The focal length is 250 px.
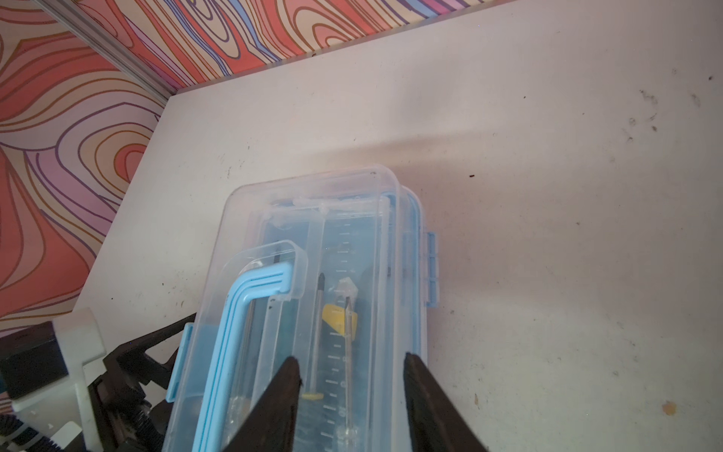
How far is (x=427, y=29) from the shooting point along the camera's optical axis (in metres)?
0.35

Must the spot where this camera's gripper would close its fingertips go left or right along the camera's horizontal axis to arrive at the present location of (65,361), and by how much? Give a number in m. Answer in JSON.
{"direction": "left", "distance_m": 0.187}

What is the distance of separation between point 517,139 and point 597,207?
87 millimetres

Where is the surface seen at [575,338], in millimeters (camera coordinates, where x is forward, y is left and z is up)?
(185, -168, -78)

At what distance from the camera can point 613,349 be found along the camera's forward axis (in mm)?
176

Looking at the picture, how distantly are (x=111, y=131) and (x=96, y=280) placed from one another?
1.043ft

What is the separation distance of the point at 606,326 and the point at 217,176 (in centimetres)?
50.2

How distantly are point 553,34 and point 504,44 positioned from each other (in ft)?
0.15

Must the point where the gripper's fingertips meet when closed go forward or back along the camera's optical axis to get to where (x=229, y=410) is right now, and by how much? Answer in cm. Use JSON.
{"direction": "forward", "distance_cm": 5.9}

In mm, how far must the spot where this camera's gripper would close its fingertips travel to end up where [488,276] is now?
178

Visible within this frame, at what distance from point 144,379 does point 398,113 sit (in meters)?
0.40

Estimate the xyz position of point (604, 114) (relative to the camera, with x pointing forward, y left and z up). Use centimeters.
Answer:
(22.6, -23.1, 9.3)

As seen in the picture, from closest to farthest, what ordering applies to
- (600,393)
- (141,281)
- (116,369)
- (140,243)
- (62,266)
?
1. (600,393)
2. (116,369)
3. (141,281)
4. (140,243)
5. (62,266)

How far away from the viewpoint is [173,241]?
424 millimetres

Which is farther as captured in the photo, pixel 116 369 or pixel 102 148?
pixel 102 148

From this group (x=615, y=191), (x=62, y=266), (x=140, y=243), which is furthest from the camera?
(x=62, y=266)

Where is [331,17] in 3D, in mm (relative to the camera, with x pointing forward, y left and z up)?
(411, 25, 317)

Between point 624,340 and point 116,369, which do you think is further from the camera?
point 116,369

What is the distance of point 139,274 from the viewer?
17.03 inches

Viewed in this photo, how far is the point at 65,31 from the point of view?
1.645 ft

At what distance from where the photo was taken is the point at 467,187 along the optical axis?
0.25 metres

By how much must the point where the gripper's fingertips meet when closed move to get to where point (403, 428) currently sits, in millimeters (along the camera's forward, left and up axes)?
(39, -31, -50)

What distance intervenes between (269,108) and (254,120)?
0.111 ft

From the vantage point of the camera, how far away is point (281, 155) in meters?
0.38

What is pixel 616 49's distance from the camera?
241 millimetres

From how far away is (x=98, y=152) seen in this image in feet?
1.82

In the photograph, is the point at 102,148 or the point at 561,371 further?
the point at 102,148
